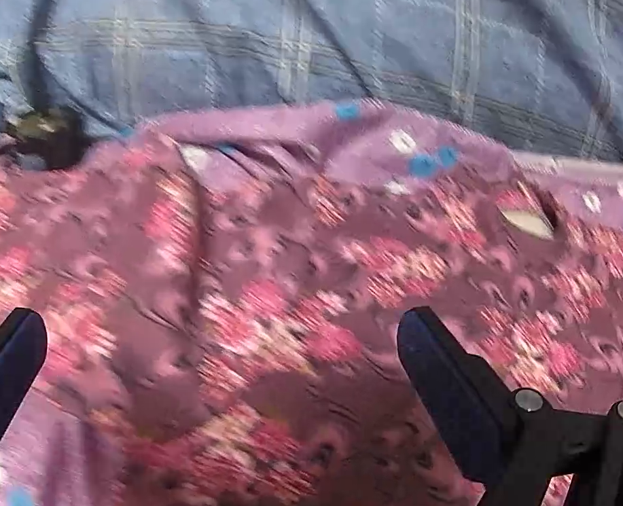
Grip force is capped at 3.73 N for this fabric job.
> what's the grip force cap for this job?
The grip force cap is 3.73 N.
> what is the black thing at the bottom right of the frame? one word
Gripper
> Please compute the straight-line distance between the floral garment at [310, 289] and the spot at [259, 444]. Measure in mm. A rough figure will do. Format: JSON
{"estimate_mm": 95}
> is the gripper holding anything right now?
No, nothing between the jaws
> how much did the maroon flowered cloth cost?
I can't tell its price from a photo.
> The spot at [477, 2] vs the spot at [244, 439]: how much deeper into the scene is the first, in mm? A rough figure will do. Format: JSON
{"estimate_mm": 117}
